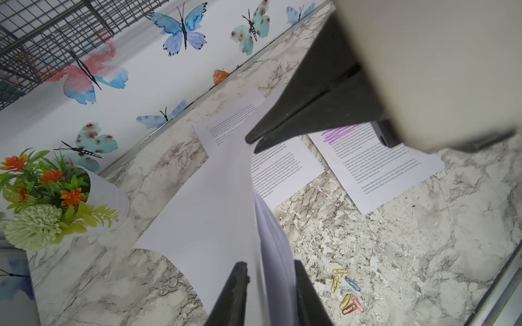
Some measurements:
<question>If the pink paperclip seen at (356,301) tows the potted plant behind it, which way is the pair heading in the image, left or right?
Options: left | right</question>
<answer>right</answer>
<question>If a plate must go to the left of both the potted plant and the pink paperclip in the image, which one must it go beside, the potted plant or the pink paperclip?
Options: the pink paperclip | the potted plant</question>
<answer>the potted plant</answer>
